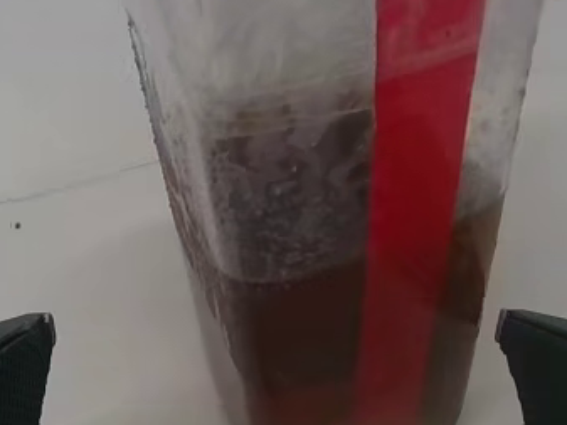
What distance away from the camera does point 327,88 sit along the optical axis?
0.076 m

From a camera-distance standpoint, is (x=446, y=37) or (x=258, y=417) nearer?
(x=446, y=37)

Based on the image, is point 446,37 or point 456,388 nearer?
point 446,37

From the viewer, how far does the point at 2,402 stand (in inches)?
3.01

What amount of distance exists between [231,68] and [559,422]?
2.39 inches

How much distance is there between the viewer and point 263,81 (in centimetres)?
7.4

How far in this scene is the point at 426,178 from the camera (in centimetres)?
8.7

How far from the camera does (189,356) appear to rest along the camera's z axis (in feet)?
0.483

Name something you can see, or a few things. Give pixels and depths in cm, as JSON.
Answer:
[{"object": "drink", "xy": [335, 356], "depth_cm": 10.2}]

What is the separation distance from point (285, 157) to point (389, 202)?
0.054ft

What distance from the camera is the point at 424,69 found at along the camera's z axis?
0.079 metres

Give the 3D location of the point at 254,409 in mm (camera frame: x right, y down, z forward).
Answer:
(-5, 33, 107)

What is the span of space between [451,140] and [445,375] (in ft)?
0.151

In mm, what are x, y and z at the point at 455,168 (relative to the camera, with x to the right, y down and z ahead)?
(22, -5, 88)

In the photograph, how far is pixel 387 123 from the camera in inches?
3.19

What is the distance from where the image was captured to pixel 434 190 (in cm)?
8.9
